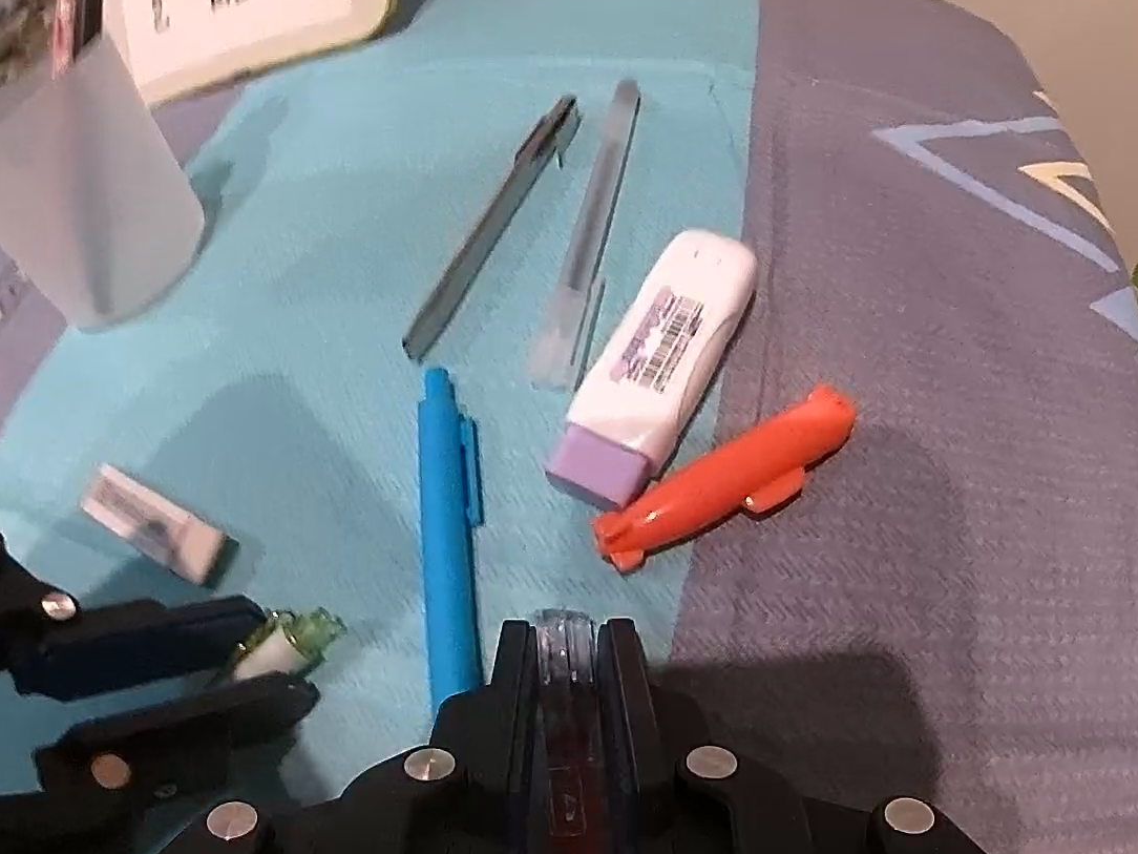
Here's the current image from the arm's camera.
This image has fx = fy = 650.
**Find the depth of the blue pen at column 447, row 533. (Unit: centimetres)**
Roughly 13.9 cm from the viewpoint.

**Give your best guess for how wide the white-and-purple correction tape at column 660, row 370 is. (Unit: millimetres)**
I'd estimate 25 mm.

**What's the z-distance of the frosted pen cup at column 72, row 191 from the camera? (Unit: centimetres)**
Approximately 14.9 cm.

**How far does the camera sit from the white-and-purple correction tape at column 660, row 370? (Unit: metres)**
The depth is 0.144 m.

